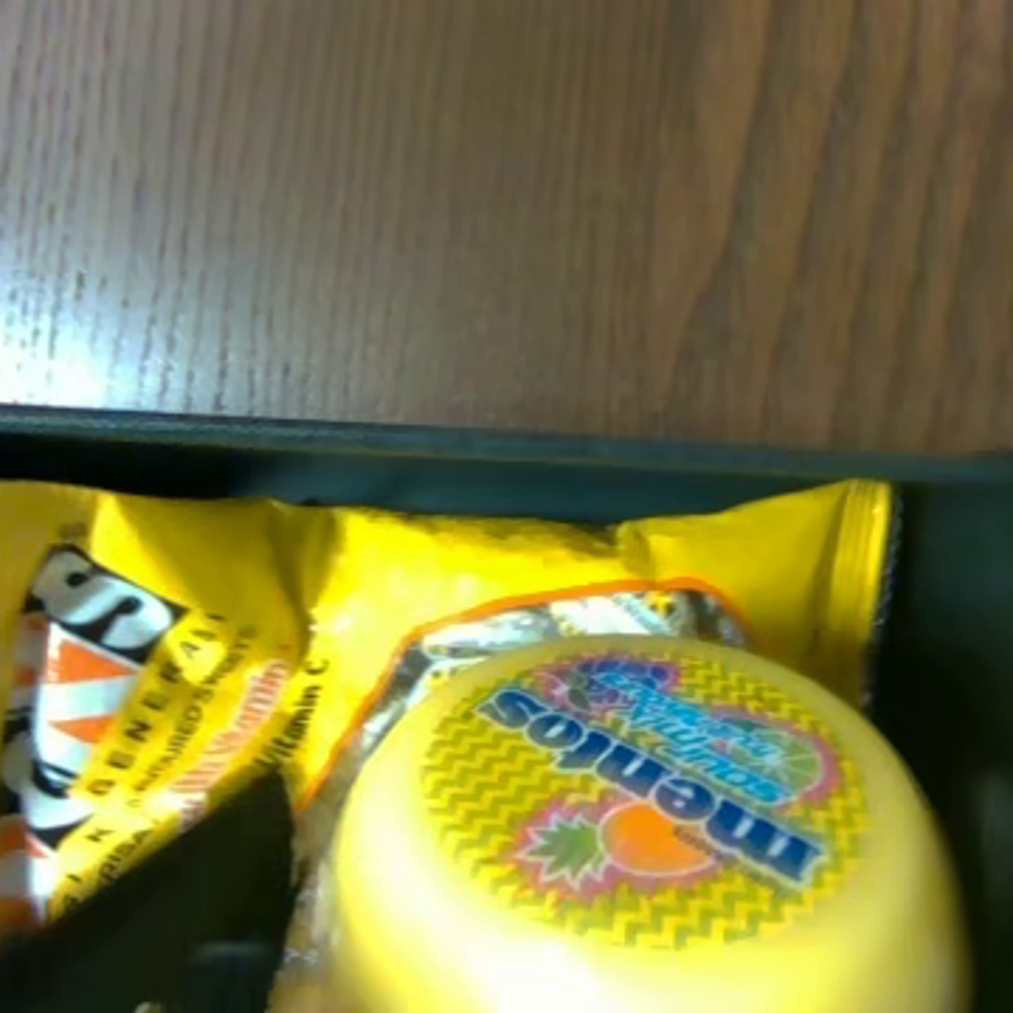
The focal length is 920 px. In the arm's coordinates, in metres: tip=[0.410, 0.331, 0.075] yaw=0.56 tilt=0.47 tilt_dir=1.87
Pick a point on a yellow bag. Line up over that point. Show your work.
Yellow bag: at (43, 704)
Going straight down, the gripper lands at: (622, 837)
Offset right in the picture ≈ -0.080 m
Offset up in the picture ≈ 0.006 m
Picture right, in the arm's axes = (cos(yaw), sin(yaw)) = (cos(0.56), sin(0.56)) = (0.847, 0.531)
Picture up, in the arm's axes = (-sin(yaw), cos(yaw)) = (-0.531, 0.847)
Move = offset right * picture right + offset up * picture up = -0.080 * (0.847, 0.531) + 0.006 * (-0.531, 0.847) = (-0.071, -0.037) m
Target = tip + move = (0.410, 0.331) + (-0.071, -0.037) = (0.339, 0.294) m
Distance to move = sqrt((-0.071)^2 + (-0.037)^2) = 0.080 m
Lined up to begin with (within 0.02 m)? 0.080 >= 0.02, so no
